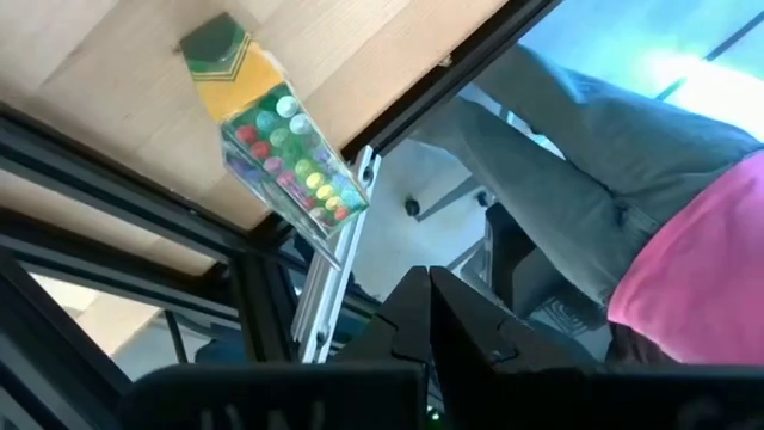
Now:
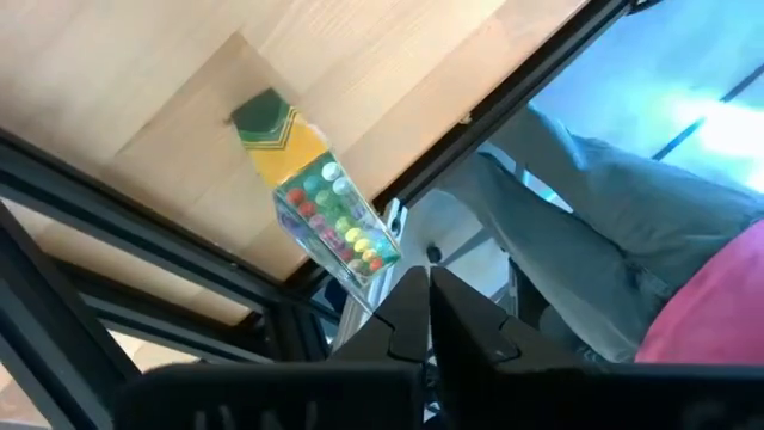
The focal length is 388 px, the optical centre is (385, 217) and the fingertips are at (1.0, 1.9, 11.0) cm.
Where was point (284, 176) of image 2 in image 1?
[233, 110]
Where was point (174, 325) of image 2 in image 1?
[132, 276]
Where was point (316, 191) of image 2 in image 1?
[271, 129]
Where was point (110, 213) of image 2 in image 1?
[53, 157]
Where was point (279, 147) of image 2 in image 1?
[230, 78]
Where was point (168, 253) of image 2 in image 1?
[120, 200]
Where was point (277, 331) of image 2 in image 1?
[243, 282]
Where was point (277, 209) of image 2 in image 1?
[225, 149]
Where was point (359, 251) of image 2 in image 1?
[323, 198]
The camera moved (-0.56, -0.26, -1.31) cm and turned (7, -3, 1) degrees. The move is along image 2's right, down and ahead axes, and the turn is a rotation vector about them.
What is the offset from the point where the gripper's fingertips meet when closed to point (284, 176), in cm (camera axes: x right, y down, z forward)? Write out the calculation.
In image 1: (233, 110)
Lens distortion: small
Without the rotation = (233, 110) rotated by (-7, 3, -1) degrees = (258, 163)
Shift in x = 258 − 284 = -26 px
Pixels from centre = 258 − 385 = -127 px
Depth = (focal length × move right − pixels from centre × move ahead) / shift = (388 × (-0.56) − (-127) × (-1.31)) / (-26) = (-217.28 − 166.37) / (-26) = -383.65 / (-26) = 14.8 cm
Right of the camera = (x − centre x) × depth / focal length = (284 − 385) × 14.8 / 388 = -3.9 cm
Down from the camera = (y − centre y) × depth / focal length = (176 − 217) × 14.8 / 388 = -1.6 cm
Offset = (right, down, depth) − fingertips = (-3.9, -1.6, 14.8) − (1.0, 1.9, 11.0) = (-4.9, -3.5, 3.8) cm
Between the fingers? no
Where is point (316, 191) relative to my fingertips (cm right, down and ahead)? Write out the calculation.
In image 1: (271, 129)
Lens distortion: small
Without the rotation = (271, 129) rotated by (-7, 3, -1) degrees = (294, 180)
Shift in x = 294 − 316 = -22 px
Pixels from centre = 294 − 385 = -91 px
Depth = (focal length × move right − pixels from centre × move ahead) / shift = (388 × (-0.56) − (-91) × (-1.31)) / (-22) = (-217.28 − 119.21) / (-22) = -336.49 / (-22) = 15.3 cm
Right of the camera = (x − centre x) × depth / focal length = (316 − 385) × 15.3 / 388 = -2.7 cm
Down from the camera = (y − centre y) × depth / focal length = (191 − 217) × 15.3 / 388 = -1.0 cm
Offset = (right, down, depth) − fingertips = (-2.7, -1.0, 15.3) − (1.0, 1.9, 11.0) = (-3.7, -2.9, 4.3) cm
Between the fingers? no
